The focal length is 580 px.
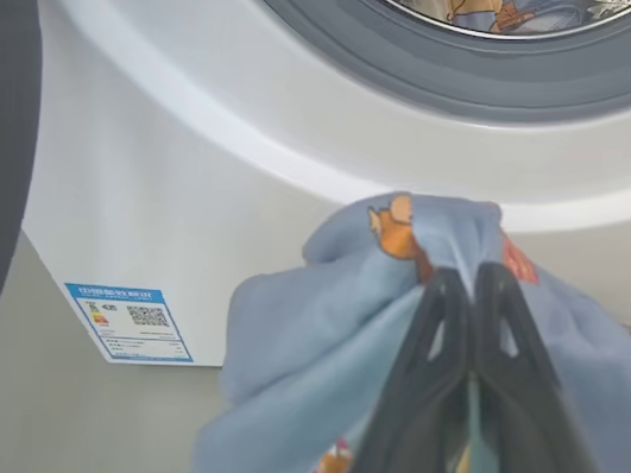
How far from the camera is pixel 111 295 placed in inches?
19.03

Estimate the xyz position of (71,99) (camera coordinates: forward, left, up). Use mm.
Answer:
(333, 120, 71)

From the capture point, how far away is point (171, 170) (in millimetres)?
366

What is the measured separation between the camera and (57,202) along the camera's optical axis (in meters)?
0.404

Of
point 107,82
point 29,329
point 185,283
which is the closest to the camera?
point 107,82

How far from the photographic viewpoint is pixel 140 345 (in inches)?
21.20

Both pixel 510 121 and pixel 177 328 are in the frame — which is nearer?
pixel 510 121

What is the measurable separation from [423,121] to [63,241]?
250 millimetres

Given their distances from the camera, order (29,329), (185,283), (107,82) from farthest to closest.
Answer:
(29,329), (185,283), (107,82)

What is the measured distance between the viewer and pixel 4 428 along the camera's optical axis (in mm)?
552

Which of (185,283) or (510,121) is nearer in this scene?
(510,121)

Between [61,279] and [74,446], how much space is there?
0.146 meters

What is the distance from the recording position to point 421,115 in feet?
1.087

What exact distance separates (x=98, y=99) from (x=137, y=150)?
0.036 metres

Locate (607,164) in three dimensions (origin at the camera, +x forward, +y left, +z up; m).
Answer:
(0.332, -0.180, 0.043)

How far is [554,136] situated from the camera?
32.6 centimetres

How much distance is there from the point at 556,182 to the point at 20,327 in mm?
494

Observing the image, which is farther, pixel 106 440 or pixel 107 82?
pixel 106 440

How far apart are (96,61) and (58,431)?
0.345 metres

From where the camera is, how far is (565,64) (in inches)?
11.83

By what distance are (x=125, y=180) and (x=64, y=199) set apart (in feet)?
0.147

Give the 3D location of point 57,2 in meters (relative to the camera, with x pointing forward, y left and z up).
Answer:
(0.291, 0.113, 0.106)

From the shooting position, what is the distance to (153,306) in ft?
1.601
